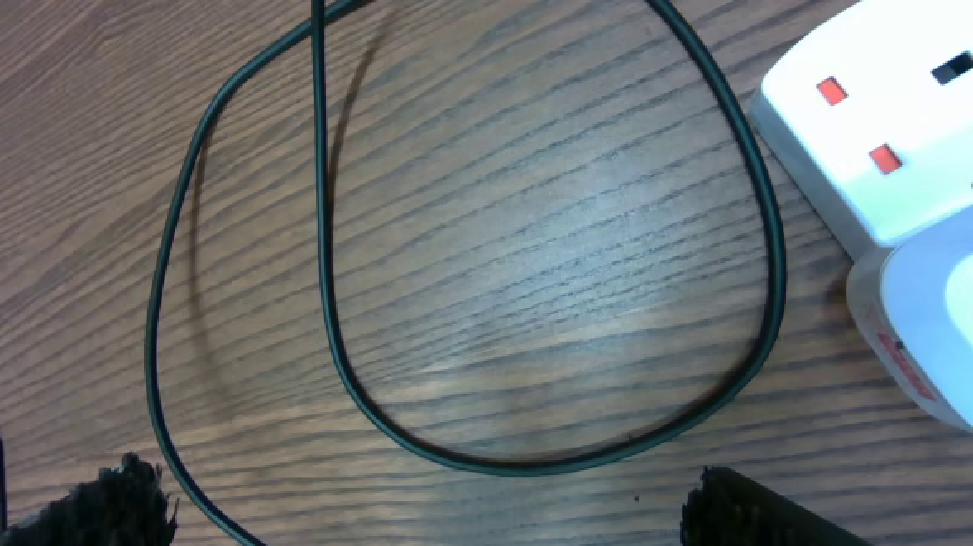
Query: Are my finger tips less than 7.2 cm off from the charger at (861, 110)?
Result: No.
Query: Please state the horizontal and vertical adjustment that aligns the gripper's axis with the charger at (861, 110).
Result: 10.9 cm to the right / 5.8 cm up.
